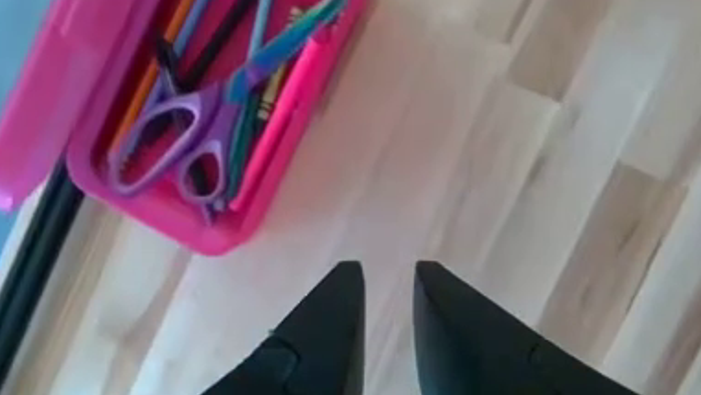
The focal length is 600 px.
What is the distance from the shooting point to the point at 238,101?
40.0 cm

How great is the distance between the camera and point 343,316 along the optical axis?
8.3 cm

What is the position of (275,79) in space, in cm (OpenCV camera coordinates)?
(-5.1, -7.9, 40.1)

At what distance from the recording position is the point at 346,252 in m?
0.395

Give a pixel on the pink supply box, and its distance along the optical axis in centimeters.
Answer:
[208, 76], 41.4 centimeters

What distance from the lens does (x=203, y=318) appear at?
1.354 feet

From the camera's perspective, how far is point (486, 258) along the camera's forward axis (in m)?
0.377

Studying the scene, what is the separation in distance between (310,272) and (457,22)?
190 mm

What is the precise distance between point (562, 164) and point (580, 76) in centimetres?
5.6

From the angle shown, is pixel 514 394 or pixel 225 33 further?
pixel 225 33

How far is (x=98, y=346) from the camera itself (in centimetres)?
42.8

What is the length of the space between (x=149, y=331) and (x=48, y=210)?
11.4 centimetres

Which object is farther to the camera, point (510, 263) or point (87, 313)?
point (87, 313)

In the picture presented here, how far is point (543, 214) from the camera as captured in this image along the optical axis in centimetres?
37.1

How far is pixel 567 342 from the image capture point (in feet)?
1.201

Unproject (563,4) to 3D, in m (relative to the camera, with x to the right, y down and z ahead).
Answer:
(0.134, -0.121, 0.373)

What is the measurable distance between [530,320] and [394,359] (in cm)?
8.9
